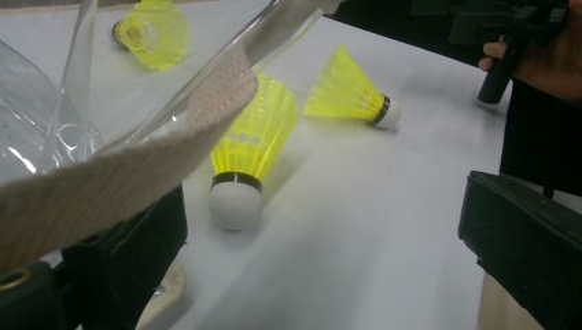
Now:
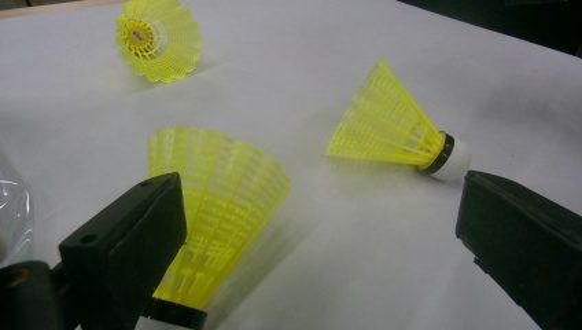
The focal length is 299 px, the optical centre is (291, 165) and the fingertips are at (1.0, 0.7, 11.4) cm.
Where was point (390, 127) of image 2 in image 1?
[347, 93]
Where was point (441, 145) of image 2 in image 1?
[382, 102]
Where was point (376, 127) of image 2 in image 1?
[337, 94]
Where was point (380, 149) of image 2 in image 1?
[342, 108]
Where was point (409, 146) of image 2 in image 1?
[362, 104]
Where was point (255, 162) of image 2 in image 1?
[283, 94]
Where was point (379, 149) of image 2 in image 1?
[341, 108]
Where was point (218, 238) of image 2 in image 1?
[266, 139]
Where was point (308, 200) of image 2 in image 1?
[299, 141]
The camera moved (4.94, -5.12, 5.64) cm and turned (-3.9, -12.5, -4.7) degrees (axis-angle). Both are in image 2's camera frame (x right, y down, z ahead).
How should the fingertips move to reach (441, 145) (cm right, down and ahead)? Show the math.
Match in image 1: (382, 102)
Lens distortion: small
Corrected for the turn = (382, 102) rotated by (3.9, 12.5, 4.7) degrees = (469, 84)
Shift in y = 84 − 145 = -61 px
Pixels from centre = 84 − 165 = -81 px
Depth = (focal length × move down − pixels from centre × move ahead) ÷ shift = (299 × (-5.12) − (-81) × 5.64) ÷ (-61) = (-1530.88 − (-456.84)) ÷ (-61) = -1074.04 ÷ (-61) = 17.6 cm
Right of the camera = (x − centre x) × depth ÷ focal length = (441 − 291) × 17.6 ÷ 299 = 8.8 cm
Down from the camera = (y − centre y) × depth ÷ focal length = (145 − 165) × 17.6 ÷ 299 = -1.2 cm
From the fingertips = (right, down, depth) − fingertips = (8.8, -1.2, 17.6) − (1.0, 0.7, 11.4) = (7.8, -1.9, 6.2) cm
Is that point where the fingertips would close? no
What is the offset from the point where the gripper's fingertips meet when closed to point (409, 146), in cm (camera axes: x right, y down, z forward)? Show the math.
Match in image 1: (362, 104)
Lens distortion: small
Corrected for the turn = (362, 104) rotated by (3.9, 12.5, 4.7) degrees = (444, 86)
Shift in y = 86 − 146 = -60 px
Pixels from centre = 86 − 165 = -79 px
Depth = (focal length × move down − pixels from centre × move ahead) ÷ shift = (299 × (-5.12) − (-79) × 5.64) ÷ (-60) = (-1530.88 − (-445.56)) ÷ (-60) = -1085.32 ÷ (-60) = 18.1 cm
Right of the camera = (x − centre x) × depth ÷ focal length = (409 − 291) × 18.1 ÷ 299 = 7.1 cm
Down from the camera = (y − centre y) × depth ÷ focal length = (146 − 165) × 18.1 ÷ 299 = -1.2 cm
From the fingertips = (right, down, depth) − fingertips = (7.1, -1.2, 18.1) − (1.0, 0.7, 11.4) = (6.1, -1.9, 6.7) cm
Is that point where the fingertips would close? no
